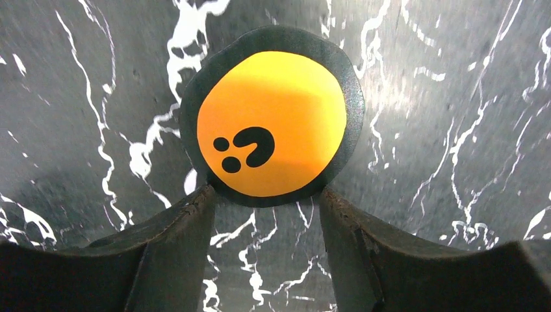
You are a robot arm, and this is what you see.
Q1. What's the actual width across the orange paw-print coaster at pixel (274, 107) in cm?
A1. 8.9

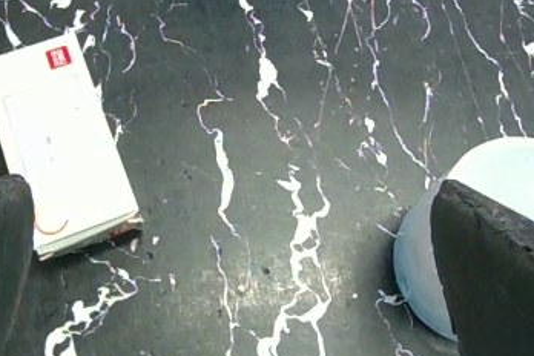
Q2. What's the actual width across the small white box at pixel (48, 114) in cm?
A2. 5.3

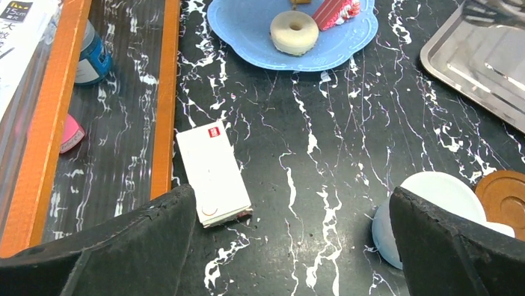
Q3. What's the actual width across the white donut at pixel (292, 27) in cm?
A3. 6.8

